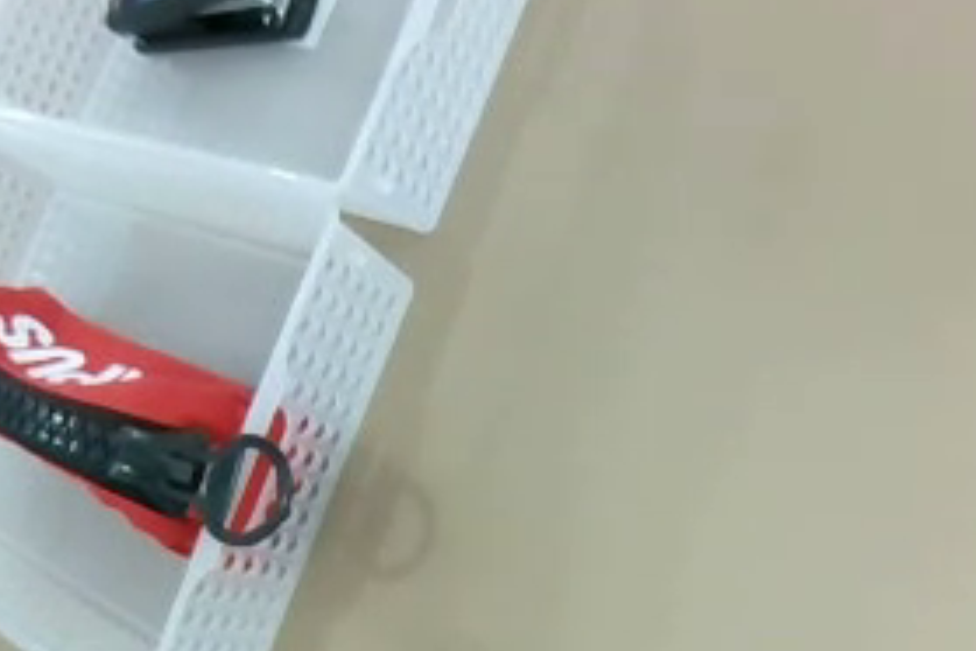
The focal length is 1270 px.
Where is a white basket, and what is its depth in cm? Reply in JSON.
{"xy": [33, 544], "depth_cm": 62.8}
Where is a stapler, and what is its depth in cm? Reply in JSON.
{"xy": [197, 1], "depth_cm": 58.8}
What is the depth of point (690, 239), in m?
0.456
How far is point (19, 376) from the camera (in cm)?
50.7
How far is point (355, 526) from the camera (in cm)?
51.5
